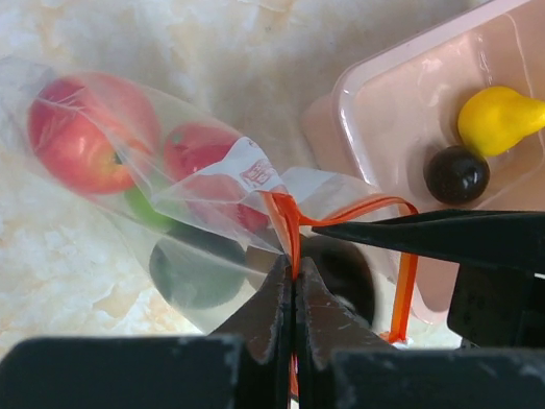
> I want to know how far the yellow pear at (502, 119) is from the camera. Measure in cm.
41.1cm.
> I want to know how far the surface at (353, 341) is from the camera. Measure in cm.
7.6cm.
> I want to know how far the pink tub at (414, 48) is from the camera. Measure in cm.
27.6cm.
> I want to know how far the dark fruit at (456, 173) is from the camera. Measure in cm.
41.4cm.
> I want to know how far the surface at (517, 333) is from the camera. Measure in cm.
15.3cm.
